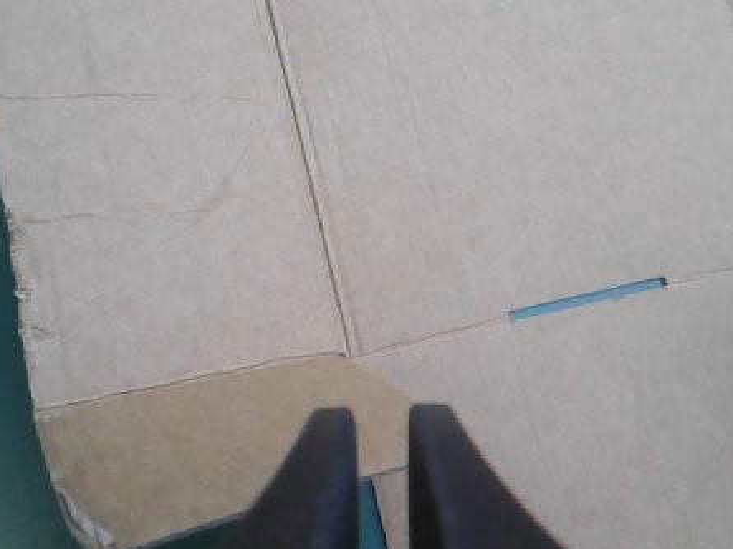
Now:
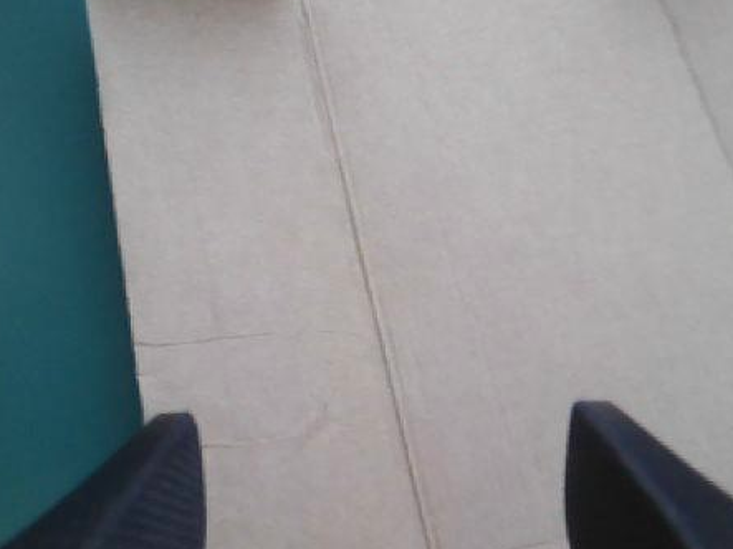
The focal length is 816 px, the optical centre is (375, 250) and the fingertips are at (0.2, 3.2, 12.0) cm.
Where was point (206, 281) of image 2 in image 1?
[76, 28]
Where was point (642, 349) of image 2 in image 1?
[592, 121]
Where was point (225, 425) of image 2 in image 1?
[103, 194]
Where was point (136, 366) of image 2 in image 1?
out of view
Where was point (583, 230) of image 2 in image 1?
out of view
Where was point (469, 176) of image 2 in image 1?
out of view
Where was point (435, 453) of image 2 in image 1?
[355, 233]
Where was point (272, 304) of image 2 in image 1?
[161, 60]
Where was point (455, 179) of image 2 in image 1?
out of view
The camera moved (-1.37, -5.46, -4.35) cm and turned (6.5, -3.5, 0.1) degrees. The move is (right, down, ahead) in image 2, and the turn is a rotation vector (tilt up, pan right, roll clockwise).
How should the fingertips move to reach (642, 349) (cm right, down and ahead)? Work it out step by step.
Match in image 1: (592, 121)
Lens distortion: small
With the camera's turn undone = (592, 121) rotated by (-6.5, 3.5, -0.1) degrees = (643, 213)
Disparity in y = 213 − 349 = -136 px
Pixels from centre = 213 − 250 = -37 px
Depth = (focal length × move down − pixels from centre × move ahead) / disparity = (816 × (-5.46) − (-37) × (-4.35)) / (-136) = (-4455.36 − 160.95) / (-136) = -4616.31 / (-136) = 33.9 cm
Right of the camera = (x − centre x) × depth / focal length = (642 − 375) × 33.9 / 816 = 11.1 cm
Down from the camera = (y − centre y) × depth / focal length = (349 − 250) × 33.9 / 816 = 4.1 cm
From the fingertips = (right, down, depth) − fingertips = (11.1, 4.1, 33.9) − (0.2, 3.2, 12.0) = (10.9, 0.9, 21.9) cm
Between the fingers? no
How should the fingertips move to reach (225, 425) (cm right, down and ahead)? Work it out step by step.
Match in image 1: (103, 194)
Lens distortion: small
With the camera's turn undone = (103, 194) rotated by (-6.5, 3.5, -0.1) degrees = (158, 287)
Disparity in y = 287 − 425 = -138 px
Pixels from centre = 287 − 250 = 37 px
Depth = (focal length × move down − pixels from centre × move ahead) / disparity = (816 × (-5.46) − 37 × (-4.35)) / (-138) = (-4455.36 − (-160.95)) / (-138) = -4294.41 / (-138) = 31.1 cm
Right of the camera = (x − centre x) × depth / focal length = (225 − 375) × 31.1 / 816 = -5.7 cm
Down from the camera = (y − centre y) × depth / focal length = (425 − 250) × 31.1 / 816 = 6.7 cm
From the fingertips = (right, down, depth) − fingertips = (-5.7, 6.7, 31.1) − (0.2, 3.2, 12.0) = (-5.9, 3.5, 19.1) cm
Between the fingers? no
